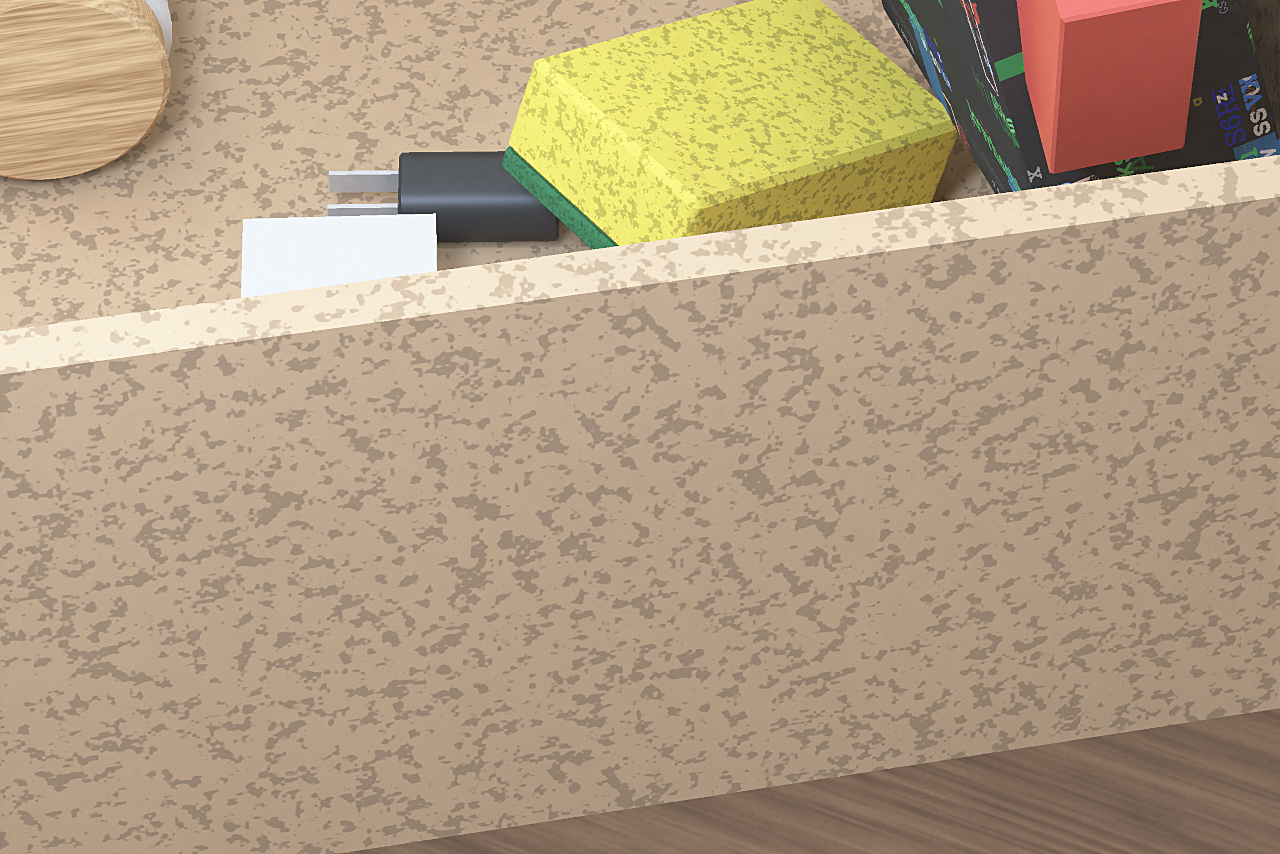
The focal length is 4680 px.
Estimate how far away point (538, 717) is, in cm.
106.3
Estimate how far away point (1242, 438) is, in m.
1.043
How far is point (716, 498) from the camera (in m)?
1.023
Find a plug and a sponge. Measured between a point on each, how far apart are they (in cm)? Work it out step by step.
Plug: pixel (454, 196), depth ≈ 120.8 cm
Sponge: pixel (725, 127), depth ≈ 117.2 cm
Offset in the image plane ≈ 7.1 cm
Depth offset = 120.8 - 117.2 = 3.6 cm
Straight-line distance = sqrt(offset in the image plane^2 + depth offset^2) = sqrt(7.1^2 + 3.6^2) = 8.0 cm
